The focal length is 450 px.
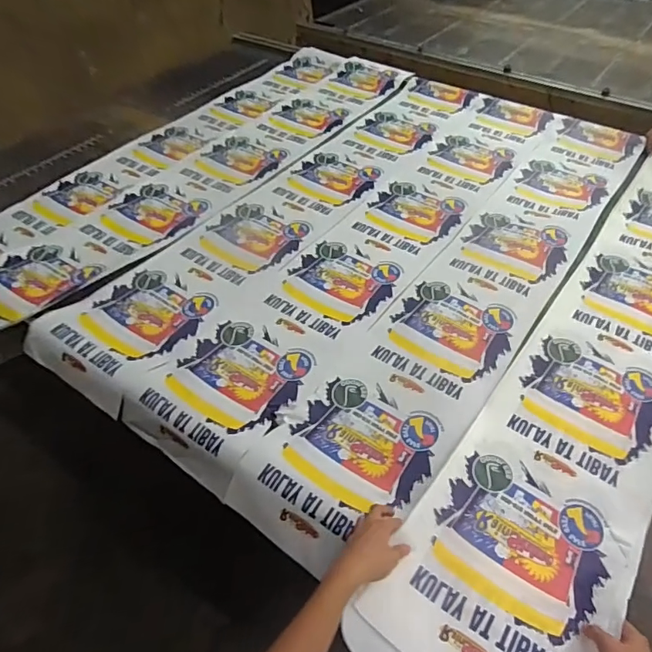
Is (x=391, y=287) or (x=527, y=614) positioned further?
(x=391, y=287)

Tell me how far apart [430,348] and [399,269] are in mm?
280

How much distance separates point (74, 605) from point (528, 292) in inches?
69.16

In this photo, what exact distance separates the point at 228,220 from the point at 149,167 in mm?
400

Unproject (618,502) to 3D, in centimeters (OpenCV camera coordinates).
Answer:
(52.0, 31.3, 71.4)

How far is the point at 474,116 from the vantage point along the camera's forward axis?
1722mm

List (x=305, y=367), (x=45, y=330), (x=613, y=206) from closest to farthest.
(x=305, y=367)
(x=45, y=330)
(x=613, y=206)

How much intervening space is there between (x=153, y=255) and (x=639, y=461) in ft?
4.117

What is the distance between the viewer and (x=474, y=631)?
592 millimetres

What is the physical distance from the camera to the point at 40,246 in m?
1.391

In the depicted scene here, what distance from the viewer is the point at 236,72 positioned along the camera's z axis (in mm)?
2110

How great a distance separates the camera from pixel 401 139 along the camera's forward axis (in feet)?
5.372

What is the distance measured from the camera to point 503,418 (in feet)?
2.785

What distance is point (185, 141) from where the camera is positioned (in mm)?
1732

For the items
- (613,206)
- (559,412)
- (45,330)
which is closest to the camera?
(559,412)

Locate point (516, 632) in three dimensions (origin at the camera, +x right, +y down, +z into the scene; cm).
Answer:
(26.9, 43.2, 58.1)

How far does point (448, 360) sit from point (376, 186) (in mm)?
717

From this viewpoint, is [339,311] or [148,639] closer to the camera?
[339,311]

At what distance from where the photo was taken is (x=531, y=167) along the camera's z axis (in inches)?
58.23

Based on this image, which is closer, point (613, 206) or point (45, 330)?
point (45, 330)

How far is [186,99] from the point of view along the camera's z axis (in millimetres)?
1923

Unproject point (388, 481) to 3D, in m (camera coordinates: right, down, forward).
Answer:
(0.120, 0.285, 0.811)

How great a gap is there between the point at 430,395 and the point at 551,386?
0.258 meters
